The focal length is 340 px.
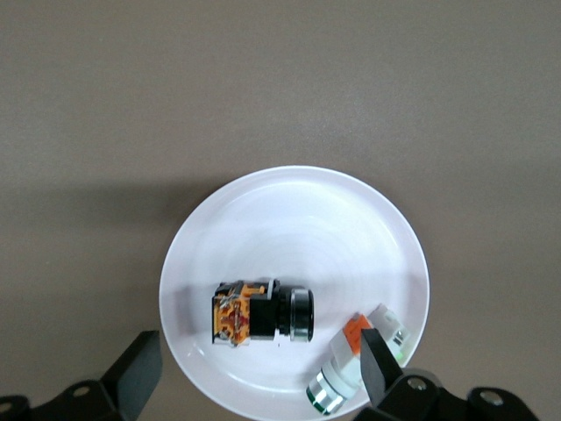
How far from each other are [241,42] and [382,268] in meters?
0.18

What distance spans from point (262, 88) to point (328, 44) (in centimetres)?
5.3

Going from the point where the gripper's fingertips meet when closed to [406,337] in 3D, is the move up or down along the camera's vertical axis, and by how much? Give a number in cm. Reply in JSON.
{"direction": "down", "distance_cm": 2.3}

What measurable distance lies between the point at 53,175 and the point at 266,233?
0.15m

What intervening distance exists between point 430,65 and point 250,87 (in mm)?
125

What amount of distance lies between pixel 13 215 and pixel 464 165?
318 mm

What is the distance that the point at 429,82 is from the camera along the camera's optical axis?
0.23 m

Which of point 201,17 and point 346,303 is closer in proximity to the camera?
point 201,17

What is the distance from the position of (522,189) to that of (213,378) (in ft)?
0.87

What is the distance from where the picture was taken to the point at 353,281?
24.6cm

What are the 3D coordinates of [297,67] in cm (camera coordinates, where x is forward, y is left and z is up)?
(22.7, -1.0, 9.7)

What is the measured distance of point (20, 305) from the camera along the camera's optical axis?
24.0 centimetres

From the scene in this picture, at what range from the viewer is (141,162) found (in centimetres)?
23.1

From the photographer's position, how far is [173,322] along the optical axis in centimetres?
23.5

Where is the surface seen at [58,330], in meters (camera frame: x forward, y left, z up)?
(0.244, 0.163, -0.086)

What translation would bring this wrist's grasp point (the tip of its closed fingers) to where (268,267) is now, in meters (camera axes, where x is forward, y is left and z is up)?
(0.079, -0.001, 0.020)

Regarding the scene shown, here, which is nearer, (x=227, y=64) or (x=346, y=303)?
(x=227, y=64)

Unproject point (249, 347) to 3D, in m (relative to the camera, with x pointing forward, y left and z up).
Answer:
(0.249, 0.024, -0.100)

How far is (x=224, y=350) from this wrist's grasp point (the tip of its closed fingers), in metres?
0.10

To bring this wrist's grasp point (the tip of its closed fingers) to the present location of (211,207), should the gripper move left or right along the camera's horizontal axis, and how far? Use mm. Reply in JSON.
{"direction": "left", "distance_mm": 37}

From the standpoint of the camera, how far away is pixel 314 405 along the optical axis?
23.2 centimetres

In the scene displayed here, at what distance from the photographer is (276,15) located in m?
0.22

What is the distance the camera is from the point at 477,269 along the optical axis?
25.3 cm

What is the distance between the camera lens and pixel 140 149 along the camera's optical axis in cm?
23.0
